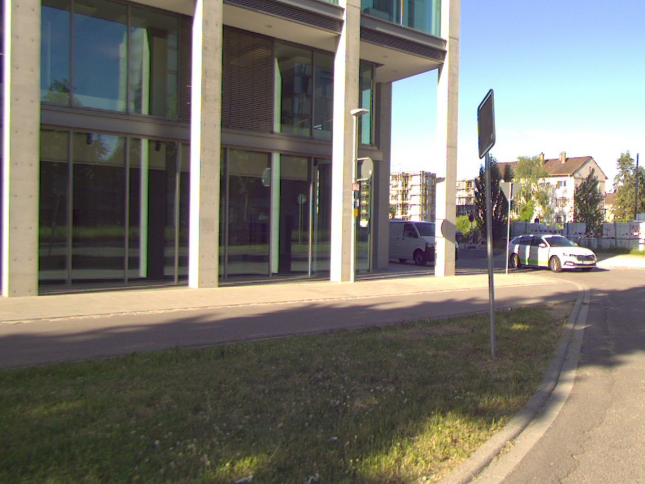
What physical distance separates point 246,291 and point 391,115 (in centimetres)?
1123

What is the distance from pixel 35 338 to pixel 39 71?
631 cm

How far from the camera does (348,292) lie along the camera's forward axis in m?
14.6

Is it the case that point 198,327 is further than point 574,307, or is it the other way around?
point 574,307

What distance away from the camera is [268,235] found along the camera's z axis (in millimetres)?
18089

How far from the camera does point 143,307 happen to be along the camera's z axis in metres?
11.7

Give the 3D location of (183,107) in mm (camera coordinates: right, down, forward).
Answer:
(-3550, -3373, 16728)

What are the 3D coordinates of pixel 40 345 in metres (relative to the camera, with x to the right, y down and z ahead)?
(-3.54, 1.27, 8.54)

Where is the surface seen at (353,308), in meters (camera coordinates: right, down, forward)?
(0.64, 1.25, 12.05)

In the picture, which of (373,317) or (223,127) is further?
(223,127)

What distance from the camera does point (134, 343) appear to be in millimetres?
8697

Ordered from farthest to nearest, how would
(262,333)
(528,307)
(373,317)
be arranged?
(528,307) → (373,317) → (262,333)

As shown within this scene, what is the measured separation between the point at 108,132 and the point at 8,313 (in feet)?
20.5

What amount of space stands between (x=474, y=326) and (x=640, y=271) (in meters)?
16.5

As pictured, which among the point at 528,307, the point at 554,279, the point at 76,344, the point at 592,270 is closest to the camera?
the point at 76,344

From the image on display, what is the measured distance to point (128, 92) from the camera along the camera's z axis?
19.0 m

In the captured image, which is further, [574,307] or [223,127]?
[223,127]

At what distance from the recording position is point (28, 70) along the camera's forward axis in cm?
1301

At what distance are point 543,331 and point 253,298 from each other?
659 centimetres

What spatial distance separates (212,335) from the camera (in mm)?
9311

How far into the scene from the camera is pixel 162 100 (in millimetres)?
17993

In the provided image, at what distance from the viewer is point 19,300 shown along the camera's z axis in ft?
40.4

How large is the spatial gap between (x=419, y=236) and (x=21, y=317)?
1770 cm
